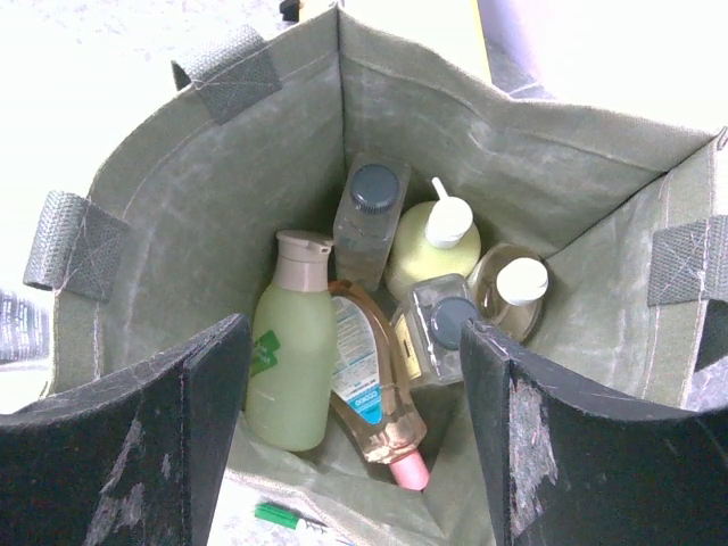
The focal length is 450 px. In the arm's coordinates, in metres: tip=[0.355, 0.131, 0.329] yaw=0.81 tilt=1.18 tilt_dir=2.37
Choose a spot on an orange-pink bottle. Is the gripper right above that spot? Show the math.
Orange-pink bottle: pixel (381, 403)
Spot straight below the gripper: (355, 374)
Gap right in the image ≈ 0.024 m
Gap up in the image ≈ -0.025 m
Image right, in the arm's axes = (cos(yaw), sin(yaw)) = (cos(0.81), sin(0.81)) = (0.689, 0.724)
Image up, in the arm's axes = (-sin(yaw), cos(yaw)) = (-0.724, 0.689)
Move = gap right * image right + gap up * image up = 0.024 * (0.689, 0.724) + (-0.025) * (-0.724, 0.689) = (0.035, 0.000) m
Target = tip + move = (0.355, 0.131) + (0.035, 0.000) = (0.390, 0.131) m
Distance to move = sqrt(0.035^2 + 0.000^2) = 0.035 m
Lined up (within 0.02 m)? 0.035 >= 0.02, so no
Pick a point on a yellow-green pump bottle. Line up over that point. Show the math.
Yellow-green pump bottle: pixel (433, 250)
Spot straight below the gripper: (355, 374)
Gap right in the image ≈ 0.060 m
Gap up in the image ≈ 0.093 m
Image right, in the arm's axes = (cos(yaw), sin(yaw)) = (cos(0.81), sin(0.81)) = (0.689, 0.724)
Image up, in the arm's axes = (-sin(yaw), cos(yaw)) = (-0.724, 0.689)
Move = gap right * image right + gap up * image up = 0.060 * (0.689, 0.724) + 0.093 * (-0.724, 0.689) = (-0.026, 0.108) m
Target = tip + move = (0.355, 0.131) + (-0.026, 0.108) = (0.329, 0.239) m
Distance to move = sqrt((-0.026)^2 + 0.108^2) = 0.111 m
Lined up before moving (within 0.02 m)? 0.111 >= 0.02, so no
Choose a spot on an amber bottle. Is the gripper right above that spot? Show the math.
Amber bottle: pixel (513, 290)
Spot straight below the gripper: (355, 374)
Gap right in the image ≈ 0.107 m
Gap up in the image ≈ 0.050 m
Image right, in the arm's axes = (cos(yaw), sin(yaw)) = (cos(0.81), sin(0.81)) = (0.689, 0.724)
Image up, in the arm's axes = (-sin(yaw), cos(yaw)) = (-0.724, 0.689)
Move = gap right * image right + gap up * image up = 0.107 * (0.689, 0.724) + 0.050 * (-0.724, 0.689) = (0.038, 0.112) m
Target = tip + move = (0.355, 0.131) + (0.038, 0.112) = (0.393, 0.243) m
Distance to move = sqrt(0.038^2 + 0.112^2) = 0.118 m
Lined up (within 0.02 m)? 0.118 >= 0.02, so no
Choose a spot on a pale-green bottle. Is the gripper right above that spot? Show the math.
Pale-green bottle: pixel (289, 358)
Spot straight below the gripper: (355, 374)
Gap right in the image ≈ -0.054 m
Gap up in the image ≈ 0.008 m
Image right, in the arm's axes = (cos(yaw), sin(yaw)) = (cos(0.81), sin(0.81)) = (0.689, 0.724)
Image up, in the arm's axes = (-sin(yaw), cos(yaw)) = (-0.724, 0.689)
Move = gap right * image right + gap up * image up = -0.054 * (0.689, 0.724) + 0.008 * (-0.724, 0.689) = (-0.043, -0.034) m
Target = tip + move = (0.355, 0.131) + (-0.043, -0.034) = (0.312, 0.097) m
Distance to move = sqrt((-0.043)^2 + (-0.034)^2) = 0.055 m
Lined up (within 0.02 m)? 0.055 >= 0.02, so no
